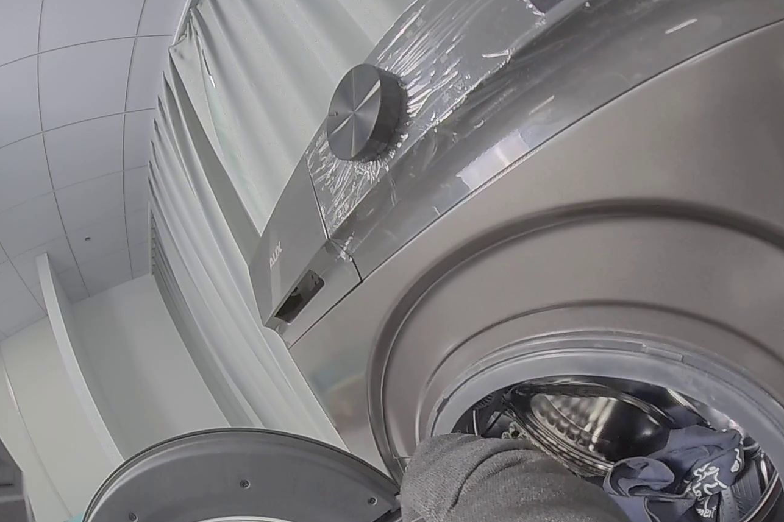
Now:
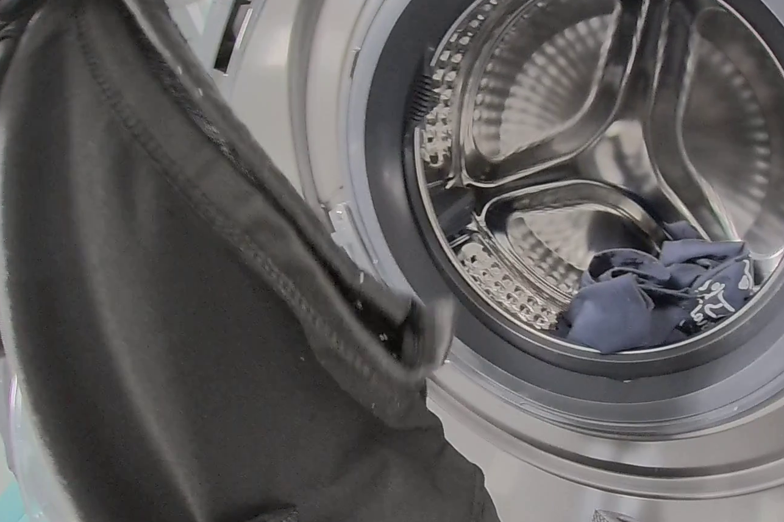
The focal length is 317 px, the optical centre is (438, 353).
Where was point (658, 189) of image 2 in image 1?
[664, 388]
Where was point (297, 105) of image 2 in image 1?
[374, 392]
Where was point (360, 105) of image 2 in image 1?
[443, 428]
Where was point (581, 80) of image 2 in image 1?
hidden
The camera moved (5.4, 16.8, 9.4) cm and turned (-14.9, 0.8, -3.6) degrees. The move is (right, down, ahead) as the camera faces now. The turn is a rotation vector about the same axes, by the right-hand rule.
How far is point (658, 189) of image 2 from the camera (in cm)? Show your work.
Match in image 1: (664, 388)
Lens distortion: too large to triangulate
Depth ≈ 31.4 cm
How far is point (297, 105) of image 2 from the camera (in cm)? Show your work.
Match in image 1: (374, 392)
Lens distortion: too large to triangulate
Depth ≈ 21.5 cm
